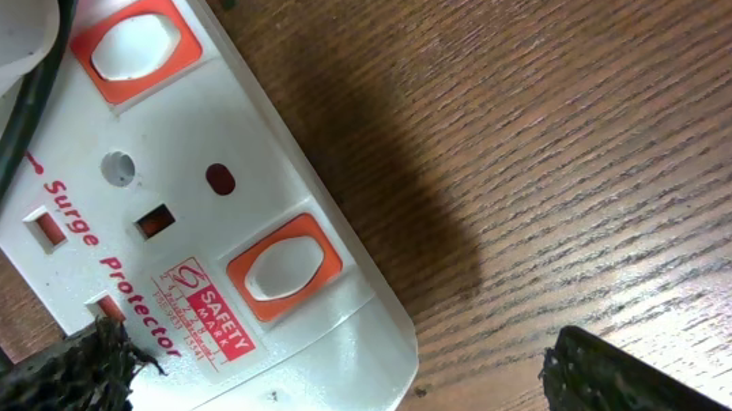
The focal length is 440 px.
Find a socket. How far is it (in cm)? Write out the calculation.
Location: (206, 102)
Opposite edges: (46, 307), (297, 145)
Span in pixels = sqrt((297 - 46)^2 + (307 - 145)^2) = 299 px
True span: about 6.9 cm
Distance = focal length * true span / span in pixels = 440 * 6.9 / 299 = 10.2 cm
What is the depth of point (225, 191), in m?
0.10
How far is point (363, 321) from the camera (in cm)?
10.0
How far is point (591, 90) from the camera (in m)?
0.11
